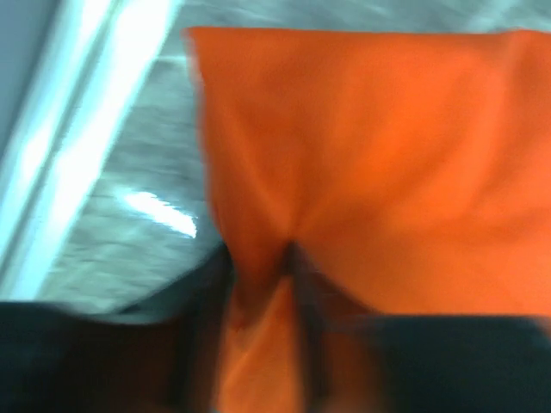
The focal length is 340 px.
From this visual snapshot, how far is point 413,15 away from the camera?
0.13 meters

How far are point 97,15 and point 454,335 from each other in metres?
0.14

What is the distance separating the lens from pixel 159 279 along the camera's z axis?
0.16m

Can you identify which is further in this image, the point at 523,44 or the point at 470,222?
the point at 470,222

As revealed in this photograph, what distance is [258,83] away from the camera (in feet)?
0.41

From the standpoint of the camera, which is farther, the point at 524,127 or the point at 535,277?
the point at 535,277

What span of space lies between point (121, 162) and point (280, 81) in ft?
0.24

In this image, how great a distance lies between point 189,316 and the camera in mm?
83

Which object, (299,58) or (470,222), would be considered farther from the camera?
(470,222)

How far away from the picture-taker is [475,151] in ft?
0.45

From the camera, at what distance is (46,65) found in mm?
124

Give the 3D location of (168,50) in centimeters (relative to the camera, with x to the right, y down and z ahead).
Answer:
(-4.0, -5.9, 12.5)

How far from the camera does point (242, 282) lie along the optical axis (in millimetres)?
144

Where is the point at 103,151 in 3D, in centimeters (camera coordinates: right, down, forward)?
(-6.9, -2.3, 13.6)

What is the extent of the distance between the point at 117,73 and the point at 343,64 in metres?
0.09

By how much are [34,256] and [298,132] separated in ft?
0.42

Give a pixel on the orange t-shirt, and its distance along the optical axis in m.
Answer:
[370,155], 0.133 m

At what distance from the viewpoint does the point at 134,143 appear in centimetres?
13.6
